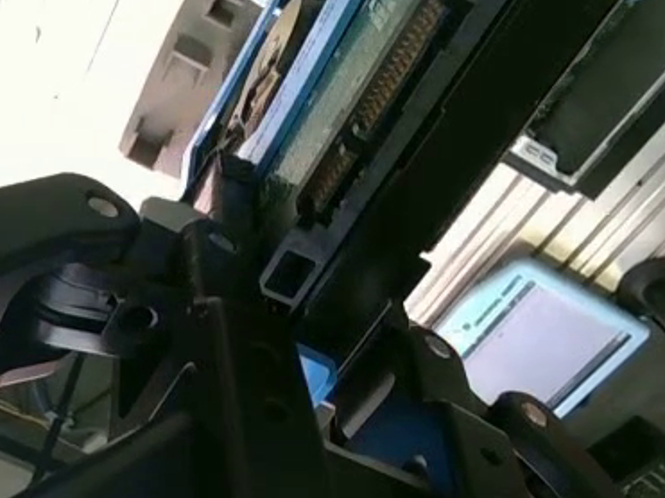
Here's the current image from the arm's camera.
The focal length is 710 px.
Q1. Is the disk at (386, 47) less than 8 in from the camera? Reply YES or NO.
A1. YES

Q2. Between the spot at pixel (307, 248) and the disk at (386, 47), what's the distance (inches)?
A2. 1.4

Q3. Which is the closer of the two, the spot at pixel (307, 248) or the spot at pixel (323, 27)?
A3. spot at pixel (307, 248)

Q4. Between the spot at pixel (201, 482) and the spot at pixel (198, 276), how much farther out is the latter (inches)?
A4. 1.2

Q5. Which is farther away in this picture, the spot at pixel (459, 111) or the spot at pixel (194, 439)?
A5. spot at pixel (459, 111)

Q6. Can you tell how far the spot at pixel (398, 384) is from the camera (inches)?
A6. 4.9

